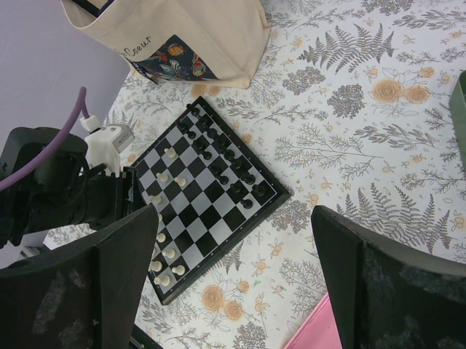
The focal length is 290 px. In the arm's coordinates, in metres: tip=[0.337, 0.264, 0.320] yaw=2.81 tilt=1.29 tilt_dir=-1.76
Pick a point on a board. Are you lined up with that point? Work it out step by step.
Board: pixel (206, 219)
Where the gripper would land if it went straight down: (327, 263)
Offset right in the image ~ -0.187 m
Offset up in the image ~ 0.078 m
Image right, in the arm's axes = (cos(yaw), sin(yaw)) = (cos(2.81), sin(2.81)) = (-0.946, 0.326)
Image up, in the arm's axes = (-sin(yaw), cos(yaw)) = (-0.326, -0.946)
Move = offset right * image right + offset up * image up = -0.187 * (-0.946, 0.326) + 0.078 * (-0.326, -0.946) = (0.151, -0.135) m
New position = tip + move = (0.337, 0.264) + (0.151, -0.135) = (0.488, 0.129) m
Length of the move = sqrt(0.151**2 + (-0.135)**2) = 0.203 m
Lined up (within 0.02 m)? 0.203 >= 0.02, so no
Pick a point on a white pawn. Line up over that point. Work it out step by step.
White pawn: pixel (178, 179)
Where the gripper would land if it went straight down: (327, 263)
Offset right in the image ~ -0.244 m
Offset up in the image ~ 0.158 m
Image right, in the arm's axes = (cos(yaw), sin(yaw)) = (cos(2.81), sin(2.81)) = (-0.946, 0.326)
Image up, in the arm's axes = (-sin(yaw), cos(yaw)) = (-0.326, -0.946)
Move = offset right * image right + offset up * image up = -0.244 * (-0.946, 0.326) + 0.158 * (-0.326, -0.946) = (0.179, -0.229) m
New position = tip + move = (0.337, 0.264) + (0.179, -0.229) = (0.516, 0.035) m
Length of the move = sqrt(0.179**2 + (-0.229)**2) = 0.291 m
Lined up before the move (within 0.02 m)? 0.291 >= 0.02, so no
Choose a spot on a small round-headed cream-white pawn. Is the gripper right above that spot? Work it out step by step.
Small round-headed cream-white pawn: pixel (164, 280)
Where the gripper would land if it went straight down: (327, 263)
Offset right in the image ~ -0.267 m
Offset up in the image ~ -0.017 m
Image right, in the arm's axes = (cos(yaw), sin(yaw)) = (cos(2.81), sin(2.81)) = (-0.946, 0.326)
Image up, in the arm's axes = (-sin(yaw), cos(yaw)) = (-0.326, -0.946)
Move = offset right * image right + offset up * image up = -0.267 * (-0.946, 0.326) + (-0.017) * (-0.326, -0.946) = (0.258, -0.071) m
New position = tip + move = (0.337, 0.264) + (0.258, -0.071) = (0.595, 0.193) m
Length of the move = sqrt(0.258**2 + (-0.071)**2) = 0.268 m
Lined up (within 0.02 m)? 0.268 >= 0.02, so no
